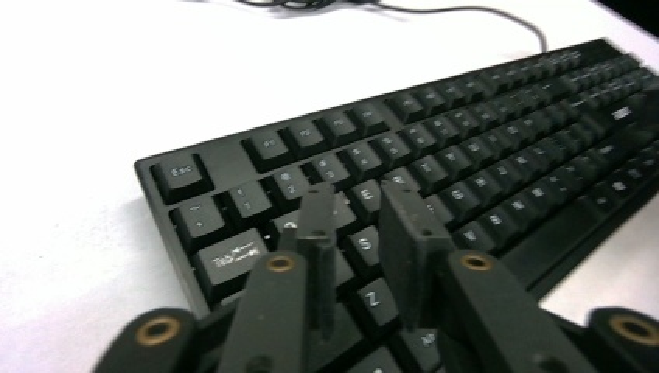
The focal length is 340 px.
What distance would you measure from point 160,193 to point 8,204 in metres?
0.059

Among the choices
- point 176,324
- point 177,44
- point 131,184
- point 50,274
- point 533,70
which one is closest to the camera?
point 176,324

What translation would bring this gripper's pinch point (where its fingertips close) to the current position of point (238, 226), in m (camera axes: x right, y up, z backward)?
(-0.044, -0.007, -0.014)

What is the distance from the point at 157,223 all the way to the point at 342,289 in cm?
7.1

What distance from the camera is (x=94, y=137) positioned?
155 mm

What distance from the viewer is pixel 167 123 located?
17.0cm

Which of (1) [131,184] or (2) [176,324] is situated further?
(1) [131,184]

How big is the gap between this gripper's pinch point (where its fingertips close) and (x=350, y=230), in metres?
0.026

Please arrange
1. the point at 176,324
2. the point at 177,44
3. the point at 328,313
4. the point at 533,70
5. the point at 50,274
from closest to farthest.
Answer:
the point at 176,324, the point at 328,313, the point at 50,274, the point at 177,44, the point at 533,70

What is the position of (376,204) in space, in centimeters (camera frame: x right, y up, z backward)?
(2.0, -0.8, -14.5)

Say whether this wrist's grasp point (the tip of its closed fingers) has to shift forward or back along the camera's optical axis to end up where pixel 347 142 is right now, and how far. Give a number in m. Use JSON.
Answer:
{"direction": "forward", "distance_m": 0.052}

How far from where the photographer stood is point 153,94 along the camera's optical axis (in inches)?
7.03

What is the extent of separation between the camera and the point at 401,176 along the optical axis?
157 mm

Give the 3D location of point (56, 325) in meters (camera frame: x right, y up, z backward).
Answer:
(-0.090, -0.046, -0.111)

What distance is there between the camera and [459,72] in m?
0.267

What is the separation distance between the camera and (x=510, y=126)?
7.94 inches

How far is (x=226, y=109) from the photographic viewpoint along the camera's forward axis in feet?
0.606

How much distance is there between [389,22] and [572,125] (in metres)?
0.162

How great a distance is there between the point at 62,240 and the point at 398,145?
0.481 feet

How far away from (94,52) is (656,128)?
15.11 inches

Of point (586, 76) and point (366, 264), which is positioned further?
point (586, 76)

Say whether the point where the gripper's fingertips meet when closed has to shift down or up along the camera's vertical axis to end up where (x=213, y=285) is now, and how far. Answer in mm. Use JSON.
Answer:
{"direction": "down", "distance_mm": 25}

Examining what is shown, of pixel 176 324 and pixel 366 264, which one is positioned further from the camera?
pixel 366 264

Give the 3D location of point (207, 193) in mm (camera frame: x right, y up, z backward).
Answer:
(-48, -3, -132)

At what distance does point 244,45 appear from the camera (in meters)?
0.222

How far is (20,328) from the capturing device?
0.108m

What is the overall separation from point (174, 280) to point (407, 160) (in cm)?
11.7
